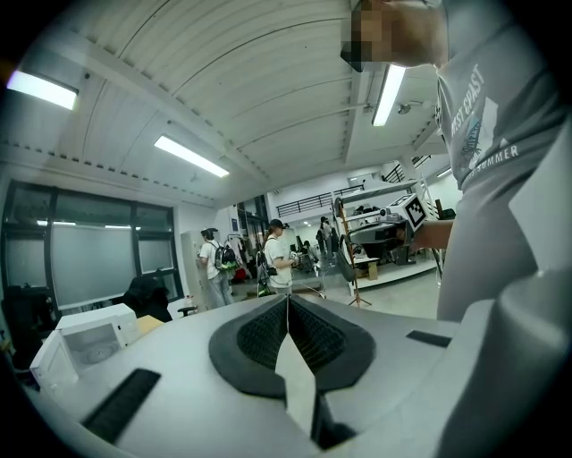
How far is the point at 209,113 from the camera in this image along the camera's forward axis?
1.153 metres

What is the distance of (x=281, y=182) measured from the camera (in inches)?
119.59

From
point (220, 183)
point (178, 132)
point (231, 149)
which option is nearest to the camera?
point (178, 132)

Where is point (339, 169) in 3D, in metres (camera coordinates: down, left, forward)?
(-1.307, -1.142, 2.708)

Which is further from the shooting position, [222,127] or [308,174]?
[308,174]

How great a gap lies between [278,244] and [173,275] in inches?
98.93

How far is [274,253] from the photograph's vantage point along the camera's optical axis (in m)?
1.487

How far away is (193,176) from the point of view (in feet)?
7.288

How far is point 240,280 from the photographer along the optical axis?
10.810 ft

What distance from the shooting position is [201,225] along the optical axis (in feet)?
9.531

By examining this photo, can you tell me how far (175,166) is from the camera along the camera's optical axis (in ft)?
5.890

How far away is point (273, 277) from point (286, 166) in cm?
226.5

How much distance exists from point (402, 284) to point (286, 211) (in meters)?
3.259

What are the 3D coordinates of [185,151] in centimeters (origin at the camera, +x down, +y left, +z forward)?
(-91.7, 119.5, 124.6)

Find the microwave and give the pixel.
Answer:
(90,337)

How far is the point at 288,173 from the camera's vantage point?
299.8 cm

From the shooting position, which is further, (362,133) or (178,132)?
(362,133)

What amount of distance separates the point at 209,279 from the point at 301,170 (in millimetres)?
2851
